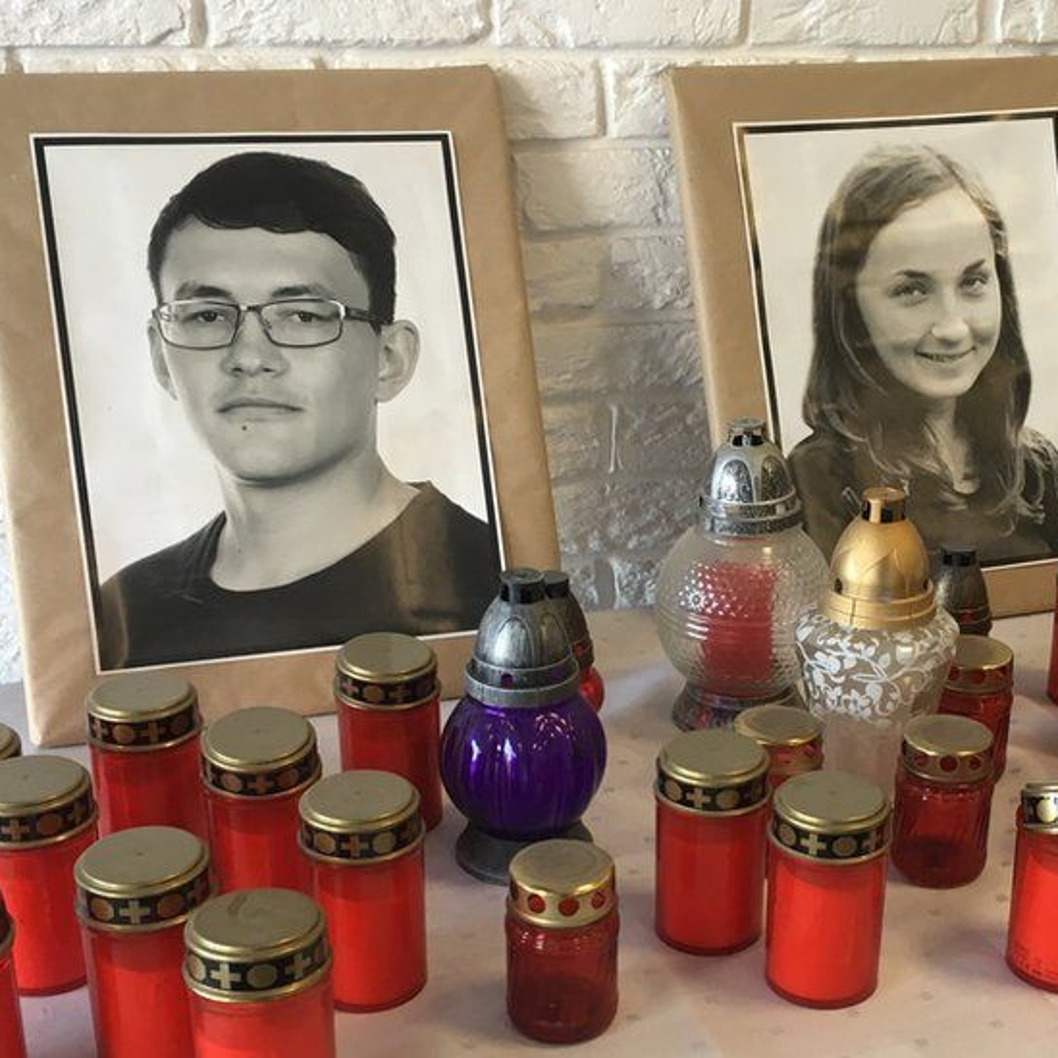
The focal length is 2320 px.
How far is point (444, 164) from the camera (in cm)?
146.6
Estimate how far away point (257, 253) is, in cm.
143.6
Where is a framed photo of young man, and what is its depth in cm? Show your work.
Location: (249, 369)
Edge pixels: (220, 74), (284, 704)
Size in the image = sqrt((284 - 220)^2 + (704 - 74)^2) = 633 px
True size ≈ 39.2 cm
Depth = focal length * true size / size in the image = 2320 * 39.2 / 633 = 143.7 cm
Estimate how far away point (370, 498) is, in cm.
146.3
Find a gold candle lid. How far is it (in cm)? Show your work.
Location: (255, 947)
Edge pixels: (187, 956), (324, 935)
Size in the image = sqrt((324 - 187)^2 + (956 - 935)^2) = 139 px
True size ≈ 6.3 cm
Depth = focal length * true size / size in the image = 2320 * 6.3 / 139 = 105.2 cm
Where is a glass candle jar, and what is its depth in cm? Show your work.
Location: (369, 885)
Edge pixels: (355, 771), (384, 1008)
Size in the image = sqrt((384 - 355)^2 + (1008 - 771)^2) = 239 px
True size ≈ 11.8 cm
Depth = focal length * true size / size in the image = 2320 * 11.8 / 239 = 114.5 cm
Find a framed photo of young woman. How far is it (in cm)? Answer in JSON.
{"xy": [922, 295], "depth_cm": 156.9}
